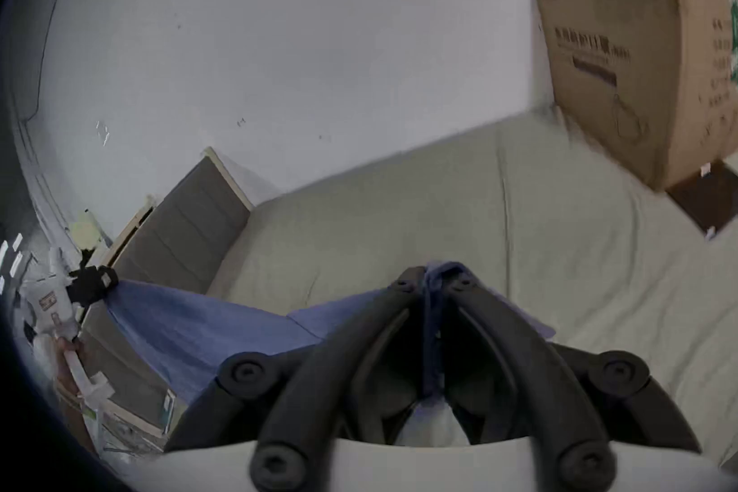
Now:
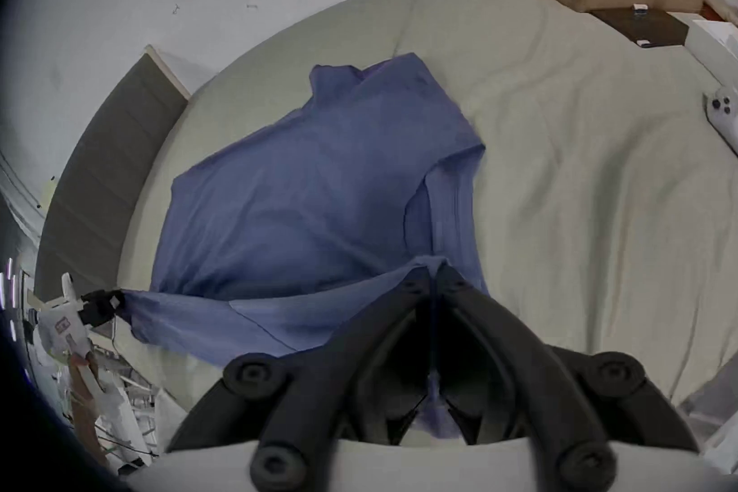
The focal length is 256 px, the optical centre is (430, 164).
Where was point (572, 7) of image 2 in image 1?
[652, 187]
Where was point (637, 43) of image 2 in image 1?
[706, 235]
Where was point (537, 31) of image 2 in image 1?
[631, 235]
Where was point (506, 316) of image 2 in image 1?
on the gripper
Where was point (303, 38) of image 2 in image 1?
[389, 195]
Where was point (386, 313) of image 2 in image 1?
on the gripper
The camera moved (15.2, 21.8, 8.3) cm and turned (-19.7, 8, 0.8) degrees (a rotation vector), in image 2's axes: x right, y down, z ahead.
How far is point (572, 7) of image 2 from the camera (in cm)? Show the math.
In image 1: (652, 187)
Lens distortion: too large to triangulate
Estimated depth ≈ 42.7 cm
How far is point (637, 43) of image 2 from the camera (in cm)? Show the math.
In image 1: (706, 235)
Lens distortion: too large to triangulate
Estimated depth ≈ 31.7 cm
